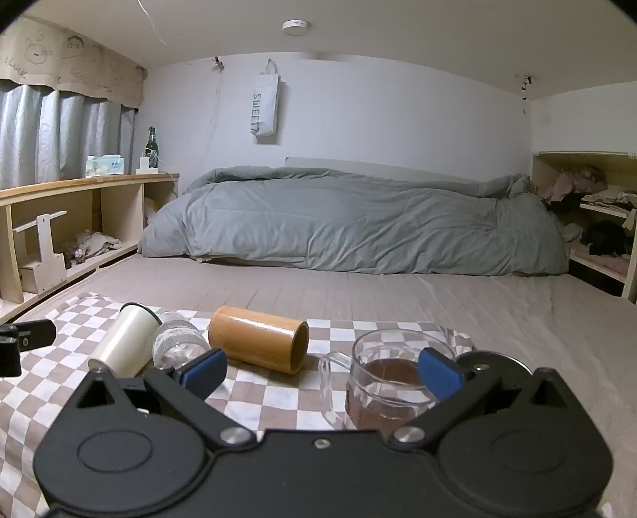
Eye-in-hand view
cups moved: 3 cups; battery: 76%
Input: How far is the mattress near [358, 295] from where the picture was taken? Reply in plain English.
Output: Approximately 85.8 centimetres.
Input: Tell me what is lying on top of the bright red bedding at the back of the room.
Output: The bedding at the back is grey, not bright red.
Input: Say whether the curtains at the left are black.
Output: No, they're silvery grey.
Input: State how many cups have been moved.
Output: 3 cups have been moved.
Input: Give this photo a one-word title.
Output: Bedroom
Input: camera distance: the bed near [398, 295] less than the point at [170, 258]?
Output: Yep.
